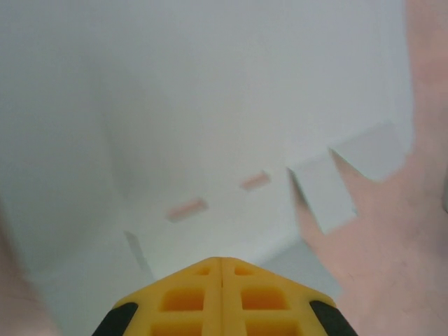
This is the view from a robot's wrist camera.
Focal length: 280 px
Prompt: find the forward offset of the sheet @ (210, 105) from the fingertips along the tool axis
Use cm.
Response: I'd say 7.3 centimeters.

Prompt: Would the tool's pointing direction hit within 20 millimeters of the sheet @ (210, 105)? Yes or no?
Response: no

